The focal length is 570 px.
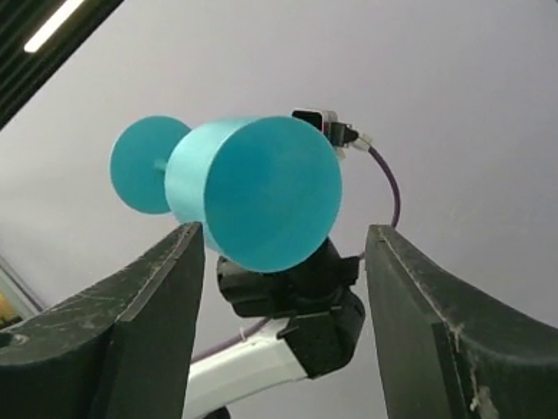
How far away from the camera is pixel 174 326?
11.4cm

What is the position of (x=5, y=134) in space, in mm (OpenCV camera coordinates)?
(-478, -131, 985)

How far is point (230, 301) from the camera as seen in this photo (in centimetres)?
58.4

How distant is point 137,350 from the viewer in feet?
0.290

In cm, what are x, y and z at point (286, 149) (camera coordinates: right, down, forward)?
(0.4, -3.1, 28.6)

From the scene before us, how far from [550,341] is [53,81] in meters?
1.001

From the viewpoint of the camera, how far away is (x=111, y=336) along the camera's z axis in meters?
0.078

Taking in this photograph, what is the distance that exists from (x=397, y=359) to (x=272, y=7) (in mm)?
842

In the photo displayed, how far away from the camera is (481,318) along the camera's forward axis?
0.082 metres

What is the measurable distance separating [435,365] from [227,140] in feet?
0.674

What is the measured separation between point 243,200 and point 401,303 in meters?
0.186

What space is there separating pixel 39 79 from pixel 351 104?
3210mm

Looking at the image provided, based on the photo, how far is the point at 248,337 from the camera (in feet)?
1.995

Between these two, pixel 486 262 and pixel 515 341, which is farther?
pixel 486 262

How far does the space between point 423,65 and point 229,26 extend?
1.028 ft

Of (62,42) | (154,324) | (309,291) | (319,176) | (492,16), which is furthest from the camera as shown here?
(62,42)

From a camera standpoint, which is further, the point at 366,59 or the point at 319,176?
the point at 366,59

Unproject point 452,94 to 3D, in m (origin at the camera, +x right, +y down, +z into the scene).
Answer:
(0.270, -0.179, 0.861)

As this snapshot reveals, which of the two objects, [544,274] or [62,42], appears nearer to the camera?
[544,274]

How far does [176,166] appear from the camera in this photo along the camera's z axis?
30.0 cm

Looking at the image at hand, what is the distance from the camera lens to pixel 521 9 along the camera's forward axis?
816 mm

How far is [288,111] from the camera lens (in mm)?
906

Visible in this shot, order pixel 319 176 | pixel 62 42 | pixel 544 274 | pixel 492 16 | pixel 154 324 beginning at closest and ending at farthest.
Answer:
pixel 154 324 → pixel 319 176 → pixel 492 16 → pixel 544 274 → pixel 62 42
